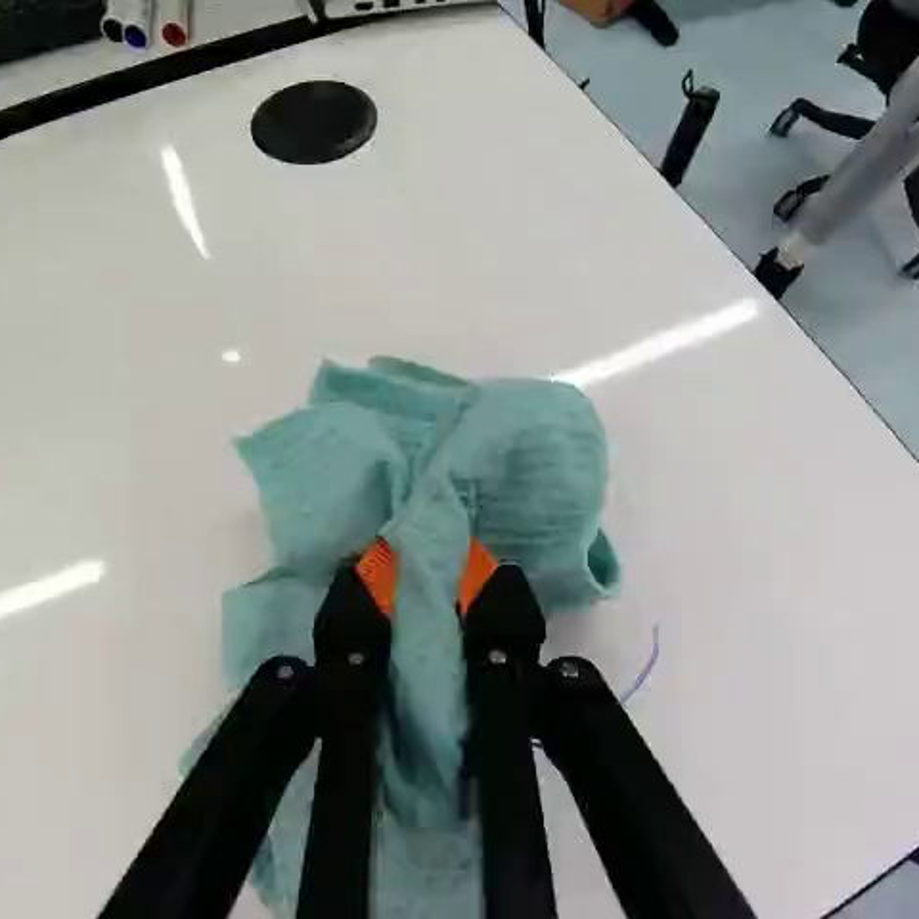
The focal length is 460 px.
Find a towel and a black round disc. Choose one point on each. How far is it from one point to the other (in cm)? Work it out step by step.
Towel: pixel (420, 458), depth ~ 15.2 cm
Black round disc: pixel (314, 123), depth ~ 32.3 cm
Difference across the image ~ 25.7 cm
Depth difference = 32.3 - 15.2 = 17.1 cm
Total distance = sqrt(difference across the image**2 + depth difference**2) = sqrt(25.7**2 + 17.1**2) = 30.9 cm
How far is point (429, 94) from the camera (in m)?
0.34
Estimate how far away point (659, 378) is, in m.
0.25
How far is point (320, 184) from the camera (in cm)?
30.4
